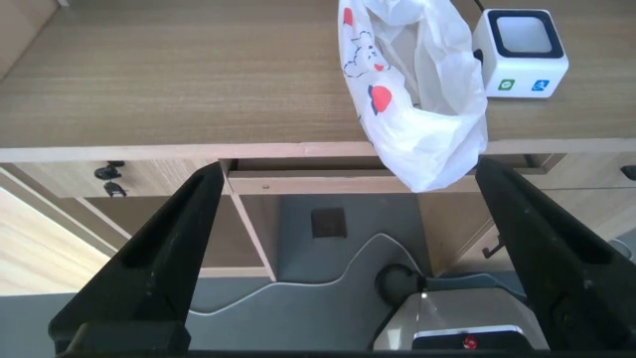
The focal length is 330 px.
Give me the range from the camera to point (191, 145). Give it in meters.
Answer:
0.41 m.
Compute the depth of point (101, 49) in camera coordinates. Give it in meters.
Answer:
0.51 m.
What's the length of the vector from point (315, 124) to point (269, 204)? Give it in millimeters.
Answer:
513 mm.
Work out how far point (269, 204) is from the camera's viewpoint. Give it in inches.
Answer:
36 in.
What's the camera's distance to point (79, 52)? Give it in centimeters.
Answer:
51 cm.
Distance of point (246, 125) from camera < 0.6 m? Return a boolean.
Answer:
True
